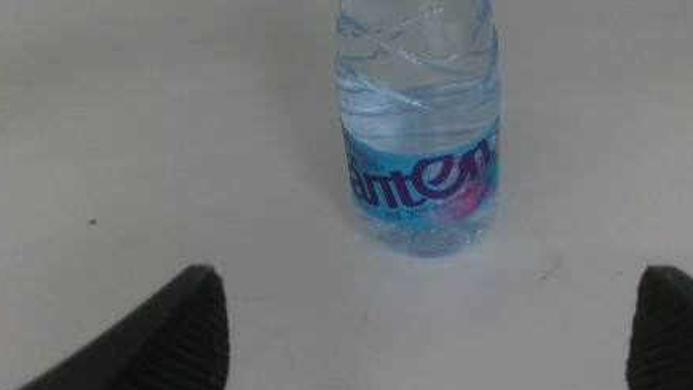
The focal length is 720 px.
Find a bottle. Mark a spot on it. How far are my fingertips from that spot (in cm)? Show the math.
Where the fingertips would meet: pixel (432, 313), depth: about 11.9 cm
Bottle: pixel (415, 27), depth: about 25.2 cm
Ahead = object depth - fingertip depth = 25.2 - 11.9 = 13.3 cm
Right of the fingertips: about 0.2 cm
Down from the fingertips: about -6.4 cm
Straight-line distance = sqrt(ahead^2 + right^2 + down^2) = sqrt(13.3^2 + 0.2^2 + (-6.4)^2) = 14.8 cm
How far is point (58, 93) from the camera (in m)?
0.45
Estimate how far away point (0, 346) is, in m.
0.30
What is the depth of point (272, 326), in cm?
29.7
